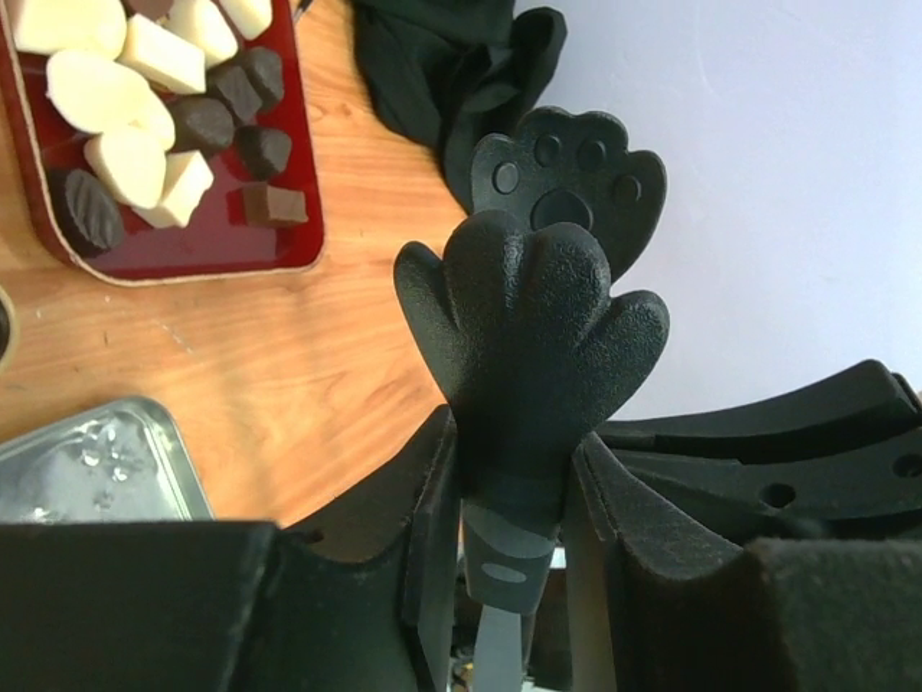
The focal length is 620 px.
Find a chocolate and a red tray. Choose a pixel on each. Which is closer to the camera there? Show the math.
Chocolate: at (88, 222), depth ~ 24.5 cm
Red tray: at (216, 248), depth ~ 32.4 cm
Depths: 24.5 < 32.4
Closer: chocolate
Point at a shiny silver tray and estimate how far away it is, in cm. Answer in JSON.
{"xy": [92, 469], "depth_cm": 25.5}
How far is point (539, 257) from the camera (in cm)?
10.1
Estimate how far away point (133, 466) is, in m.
0.272
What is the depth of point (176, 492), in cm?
29.2
